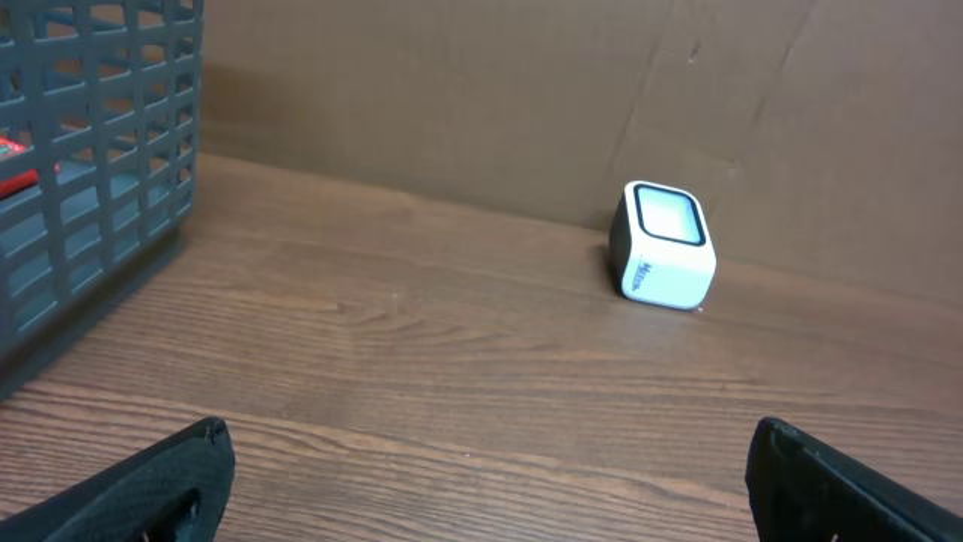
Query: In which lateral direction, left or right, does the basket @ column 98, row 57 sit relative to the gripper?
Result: Left.
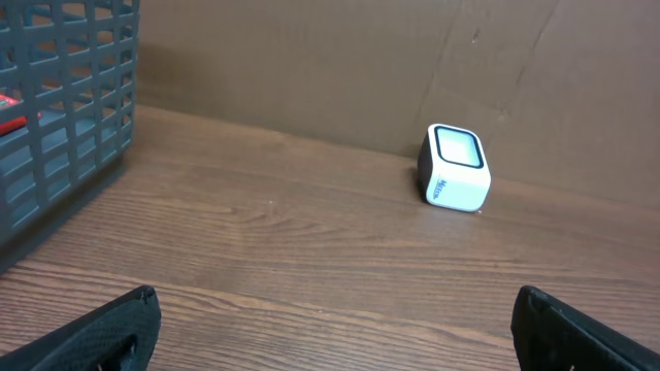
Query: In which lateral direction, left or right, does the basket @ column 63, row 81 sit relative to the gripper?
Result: Left.
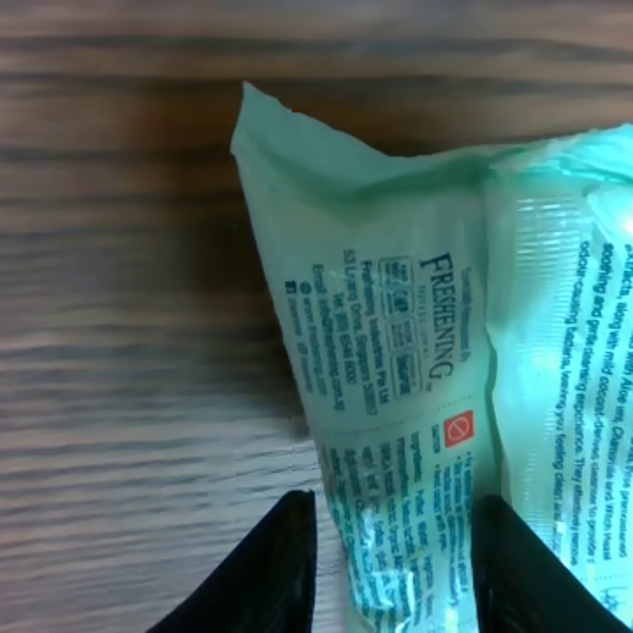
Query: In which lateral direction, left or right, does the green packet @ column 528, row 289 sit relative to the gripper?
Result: Right.
